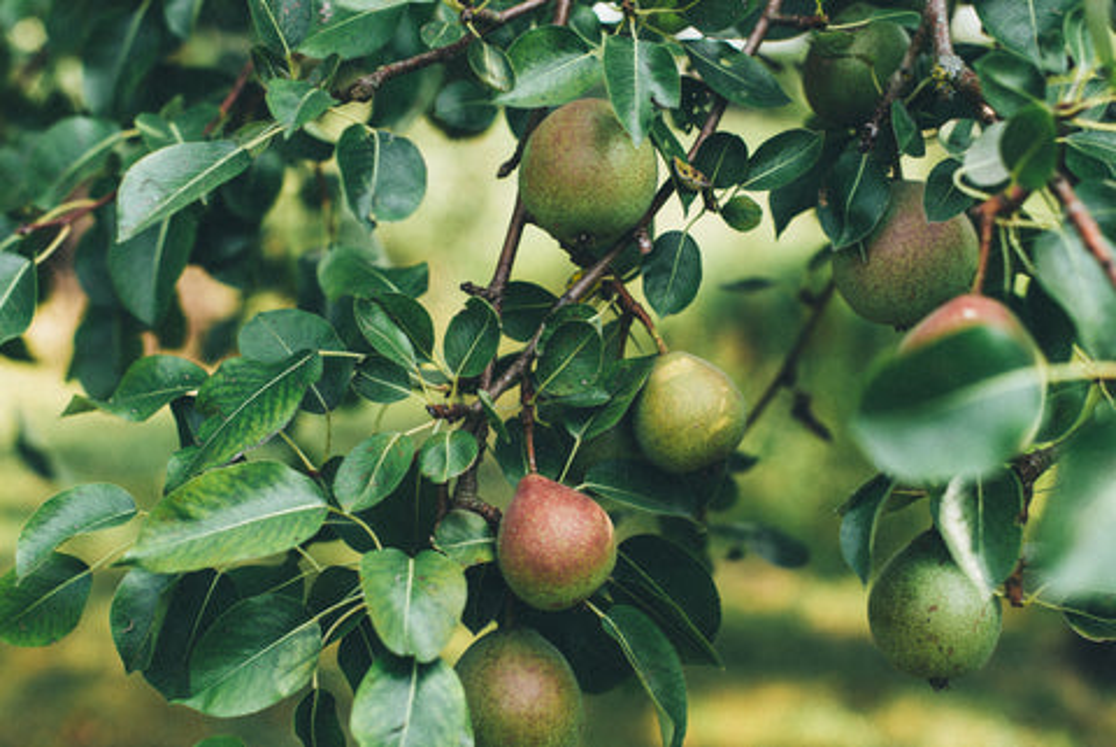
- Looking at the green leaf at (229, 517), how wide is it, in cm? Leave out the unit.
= 4
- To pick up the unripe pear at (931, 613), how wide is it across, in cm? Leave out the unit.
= 5
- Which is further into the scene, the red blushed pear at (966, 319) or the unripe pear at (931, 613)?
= unripe pear
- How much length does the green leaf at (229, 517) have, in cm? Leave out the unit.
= 8
